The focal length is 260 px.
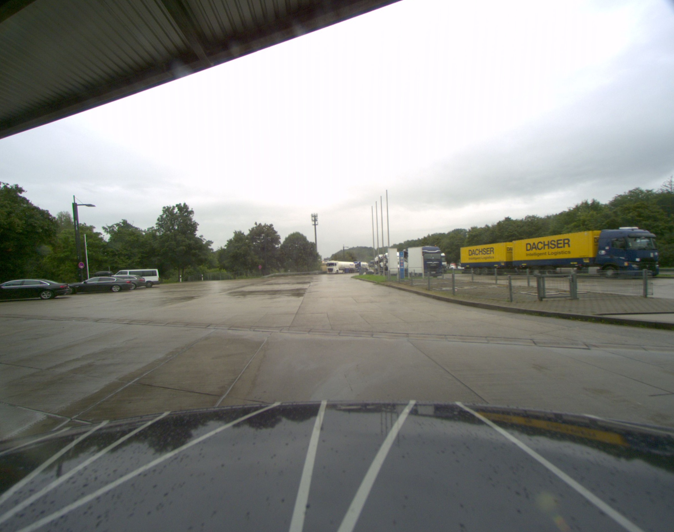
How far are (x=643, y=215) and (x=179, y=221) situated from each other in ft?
213

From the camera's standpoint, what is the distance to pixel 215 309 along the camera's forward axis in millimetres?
10836

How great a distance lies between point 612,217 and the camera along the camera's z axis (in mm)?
36571

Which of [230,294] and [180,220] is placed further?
[180,220]

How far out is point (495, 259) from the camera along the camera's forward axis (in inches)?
1294

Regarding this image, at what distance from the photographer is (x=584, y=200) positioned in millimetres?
41792

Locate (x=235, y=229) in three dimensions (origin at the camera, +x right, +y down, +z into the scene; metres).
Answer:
(-21.82, -7.81, 55.07)

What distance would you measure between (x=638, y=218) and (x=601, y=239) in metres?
21.5

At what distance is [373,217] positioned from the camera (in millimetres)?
37055

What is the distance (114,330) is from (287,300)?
711 cm

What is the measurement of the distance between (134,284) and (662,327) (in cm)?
3222

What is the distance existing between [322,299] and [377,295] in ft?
10.9

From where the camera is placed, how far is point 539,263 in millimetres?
27417

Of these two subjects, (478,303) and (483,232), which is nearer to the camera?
(478,303)

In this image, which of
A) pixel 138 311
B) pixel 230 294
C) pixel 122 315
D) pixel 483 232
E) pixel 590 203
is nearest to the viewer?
pixel 122 315

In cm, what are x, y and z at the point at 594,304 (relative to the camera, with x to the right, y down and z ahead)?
(833, 124, 889)

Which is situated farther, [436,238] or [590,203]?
[436,238]

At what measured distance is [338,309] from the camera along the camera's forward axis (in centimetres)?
1022

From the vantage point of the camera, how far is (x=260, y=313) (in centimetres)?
957

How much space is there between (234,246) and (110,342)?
5073cm

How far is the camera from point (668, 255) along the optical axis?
3242 cm

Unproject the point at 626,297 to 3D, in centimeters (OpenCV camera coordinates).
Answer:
(964, 105, 921)

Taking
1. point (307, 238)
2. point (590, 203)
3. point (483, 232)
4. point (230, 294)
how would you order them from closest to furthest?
1. point (230, 294)
2. point (590, 203)
3. point (483, 232)
4. point (307, 238)
